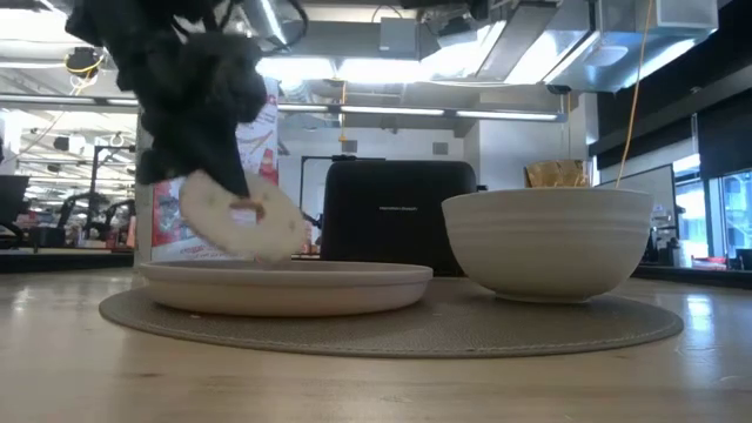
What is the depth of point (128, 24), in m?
0.305
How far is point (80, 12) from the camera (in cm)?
32.1
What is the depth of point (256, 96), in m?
0.367
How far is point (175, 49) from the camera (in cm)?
25.3
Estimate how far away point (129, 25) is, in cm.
30.5
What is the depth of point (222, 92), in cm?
31.3
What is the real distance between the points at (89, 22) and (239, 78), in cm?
12.4
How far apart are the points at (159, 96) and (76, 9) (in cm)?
12.1
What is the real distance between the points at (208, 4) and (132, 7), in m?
0.058
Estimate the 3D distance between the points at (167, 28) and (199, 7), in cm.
3.2
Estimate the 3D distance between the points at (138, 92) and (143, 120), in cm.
2.3
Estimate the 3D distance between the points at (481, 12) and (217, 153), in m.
0.351
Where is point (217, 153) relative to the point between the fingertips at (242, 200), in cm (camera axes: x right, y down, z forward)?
-1.6, -3.8, -1.3
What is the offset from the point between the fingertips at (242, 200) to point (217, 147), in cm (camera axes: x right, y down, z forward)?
-1.7, -4.3, -1.0
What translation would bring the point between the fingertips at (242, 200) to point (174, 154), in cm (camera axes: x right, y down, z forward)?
-5.3, -3.7, -0.9
